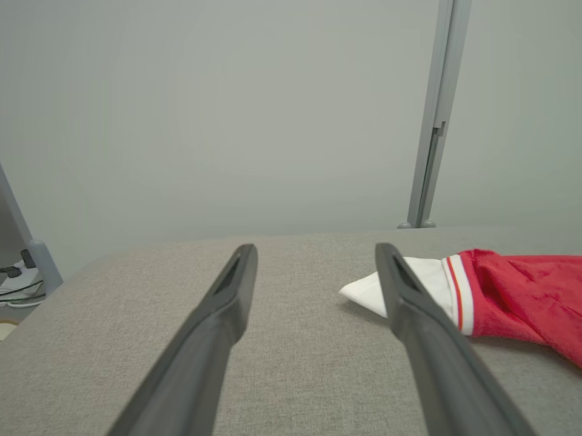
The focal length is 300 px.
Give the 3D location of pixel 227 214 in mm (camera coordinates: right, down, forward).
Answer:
(-159, -11, 782)

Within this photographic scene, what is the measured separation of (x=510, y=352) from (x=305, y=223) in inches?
23.11

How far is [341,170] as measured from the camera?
73.1 centimetres

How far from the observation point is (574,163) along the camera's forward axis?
0.71 m

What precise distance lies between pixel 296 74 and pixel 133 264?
0.49m

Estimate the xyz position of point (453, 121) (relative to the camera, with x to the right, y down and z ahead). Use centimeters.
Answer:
(39.8, -23.8, 68.6)

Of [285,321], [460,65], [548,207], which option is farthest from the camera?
[548,207]

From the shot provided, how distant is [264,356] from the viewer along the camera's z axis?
259 mm

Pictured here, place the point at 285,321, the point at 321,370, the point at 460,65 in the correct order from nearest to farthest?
the point at 321,370
the point at 285,321
the point at 460,65

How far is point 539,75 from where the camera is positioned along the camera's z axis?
0.63 m

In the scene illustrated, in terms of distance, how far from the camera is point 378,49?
622 millimetres

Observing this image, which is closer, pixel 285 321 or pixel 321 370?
pixel 321 370

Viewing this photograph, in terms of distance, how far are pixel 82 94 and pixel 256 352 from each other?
2.259 feet

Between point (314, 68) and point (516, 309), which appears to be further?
point (314, 68)

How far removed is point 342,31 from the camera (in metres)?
0.61

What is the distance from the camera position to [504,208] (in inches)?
30.64

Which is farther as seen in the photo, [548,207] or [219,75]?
[548,207]

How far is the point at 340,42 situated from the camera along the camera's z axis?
0.62 metres

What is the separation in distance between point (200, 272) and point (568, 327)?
39.4cm

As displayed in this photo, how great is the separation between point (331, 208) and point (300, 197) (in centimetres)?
8.7

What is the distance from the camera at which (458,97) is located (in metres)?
0.66

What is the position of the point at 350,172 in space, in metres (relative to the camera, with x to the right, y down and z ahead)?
(0.152, -0.115, 0.733)

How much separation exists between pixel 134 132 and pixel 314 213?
1.486ft
